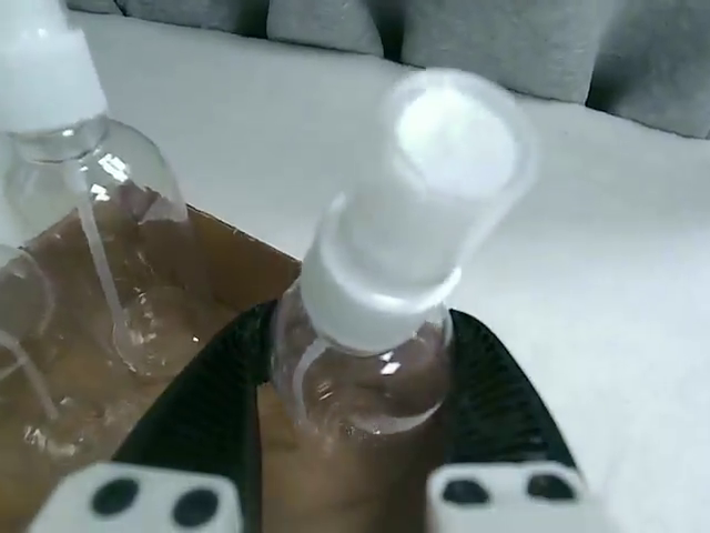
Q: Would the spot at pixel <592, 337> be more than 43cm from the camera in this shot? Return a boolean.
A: false
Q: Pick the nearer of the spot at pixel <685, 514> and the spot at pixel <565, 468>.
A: the spot at pixel <565, 468>
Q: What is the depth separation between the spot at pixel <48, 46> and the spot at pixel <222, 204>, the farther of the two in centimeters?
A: 17.1cm
